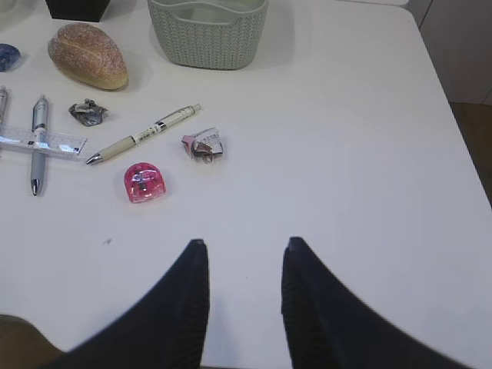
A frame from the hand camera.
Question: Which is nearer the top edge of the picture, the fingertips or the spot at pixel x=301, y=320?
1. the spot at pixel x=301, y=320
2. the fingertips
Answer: 2

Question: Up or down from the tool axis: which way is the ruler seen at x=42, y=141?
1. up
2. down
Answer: 2

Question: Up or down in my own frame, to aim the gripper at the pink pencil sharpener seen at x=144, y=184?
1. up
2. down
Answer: 2

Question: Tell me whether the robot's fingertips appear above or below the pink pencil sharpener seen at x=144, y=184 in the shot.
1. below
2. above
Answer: 1

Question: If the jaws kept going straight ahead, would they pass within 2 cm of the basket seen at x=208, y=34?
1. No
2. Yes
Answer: 1

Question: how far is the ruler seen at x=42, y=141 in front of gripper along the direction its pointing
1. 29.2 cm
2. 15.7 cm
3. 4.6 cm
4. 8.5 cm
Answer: 1

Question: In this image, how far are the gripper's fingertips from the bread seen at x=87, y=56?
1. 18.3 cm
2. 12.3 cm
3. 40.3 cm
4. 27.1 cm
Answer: 3

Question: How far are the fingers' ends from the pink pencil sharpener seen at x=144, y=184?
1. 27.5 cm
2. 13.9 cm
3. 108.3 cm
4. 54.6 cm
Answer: 1

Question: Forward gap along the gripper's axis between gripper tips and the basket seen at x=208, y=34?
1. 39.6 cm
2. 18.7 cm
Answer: 1

